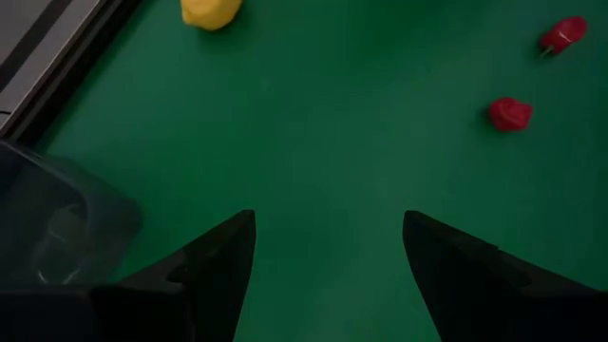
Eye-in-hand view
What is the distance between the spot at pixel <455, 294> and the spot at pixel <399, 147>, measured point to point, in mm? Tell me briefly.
Best guess: 232 millimeters.
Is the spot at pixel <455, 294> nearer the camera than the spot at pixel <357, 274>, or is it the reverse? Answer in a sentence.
That would be the spot at pixel <455, 294>.
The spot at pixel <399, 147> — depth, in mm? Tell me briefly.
Depth: 297 millimeters.
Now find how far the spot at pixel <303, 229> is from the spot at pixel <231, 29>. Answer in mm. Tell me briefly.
Roughly 218 millimeters.
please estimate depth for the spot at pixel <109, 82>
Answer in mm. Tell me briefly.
About 313 millimeters from the camera.
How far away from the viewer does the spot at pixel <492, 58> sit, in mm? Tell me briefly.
Around 309 millimeters.
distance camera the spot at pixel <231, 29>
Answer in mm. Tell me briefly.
About 319 millimeters from the camera.
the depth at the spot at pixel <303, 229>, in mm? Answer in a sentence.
I'd estimate 287 millimeters.
